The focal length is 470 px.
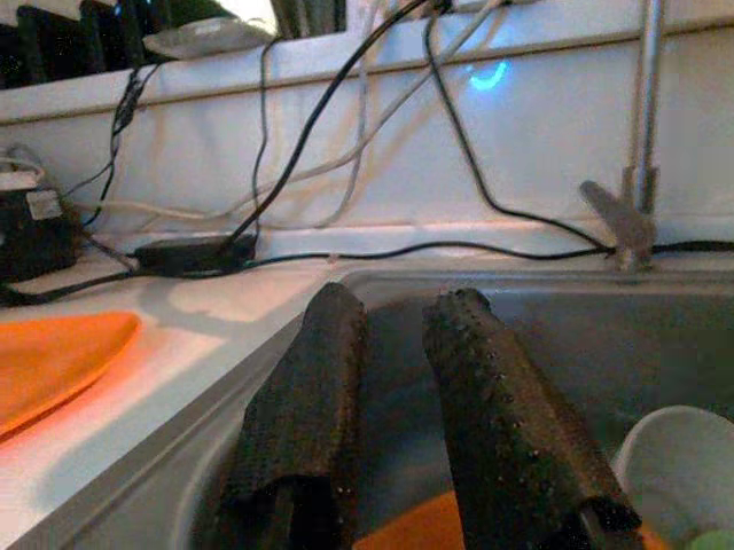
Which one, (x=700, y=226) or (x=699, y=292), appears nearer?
(x=699, y=292)

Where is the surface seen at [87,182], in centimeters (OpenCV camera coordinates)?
(-40.5, -12.5, 65.7)

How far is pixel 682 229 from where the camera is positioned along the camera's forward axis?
458mm

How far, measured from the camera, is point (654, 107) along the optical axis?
1.275 ft

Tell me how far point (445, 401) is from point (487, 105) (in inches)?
17.53

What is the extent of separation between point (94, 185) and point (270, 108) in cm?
30.8

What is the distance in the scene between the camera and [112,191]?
64.6 cm

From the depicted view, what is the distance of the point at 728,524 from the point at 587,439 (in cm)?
33.6

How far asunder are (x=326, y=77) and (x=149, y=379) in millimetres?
366

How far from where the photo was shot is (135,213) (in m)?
0.639

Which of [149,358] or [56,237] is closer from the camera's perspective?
[149,358]

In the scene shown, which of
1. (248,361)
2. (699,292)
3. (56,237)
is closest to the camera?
(248,361)

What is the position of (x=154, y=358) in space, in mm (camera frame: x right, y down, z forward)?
(-152, 63, 324)

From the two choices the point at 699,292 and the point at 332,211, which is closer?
the point at 699,292

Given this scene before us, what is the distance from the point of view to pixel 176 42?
0.496 meters

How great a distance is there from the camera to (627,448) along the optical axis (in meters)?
0.302

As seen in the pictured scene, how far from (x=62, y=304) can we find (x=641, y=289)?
56.2 centimetres

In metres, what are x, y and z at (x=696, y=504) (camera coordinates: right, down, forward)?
(0.216, 0.155, 0.300)

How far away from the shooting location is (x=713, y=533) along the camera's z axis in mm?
285

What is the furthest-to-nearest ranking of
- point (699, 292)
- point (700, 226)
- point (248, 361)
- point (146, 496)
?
point (700, 226), point (699, 292), point (248, 361), point (146, 496)

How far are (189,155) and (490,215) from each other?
1.268ft

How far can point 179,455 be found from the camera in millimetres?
207

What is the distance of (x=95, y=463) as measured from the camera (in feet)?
0.690
